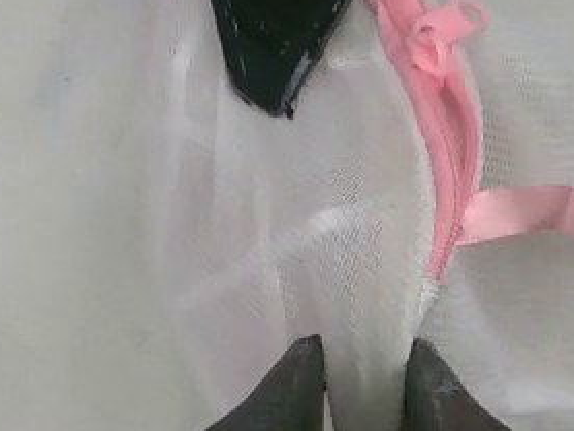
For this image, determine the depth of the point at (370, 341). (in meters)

approx. 0.151 m

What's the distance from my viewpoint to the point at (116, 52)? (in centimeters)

approx. 36.7 cm

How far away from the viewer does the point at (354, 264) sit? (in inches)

approx. 6.1 in

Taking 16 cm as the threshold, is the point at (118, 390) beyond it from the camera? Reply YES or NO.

YES

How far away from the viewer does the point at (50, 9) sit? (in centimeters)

approx. 37.7 cm

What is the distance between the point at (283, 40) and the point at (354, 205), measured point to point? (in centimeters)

approx. 3.6 cm

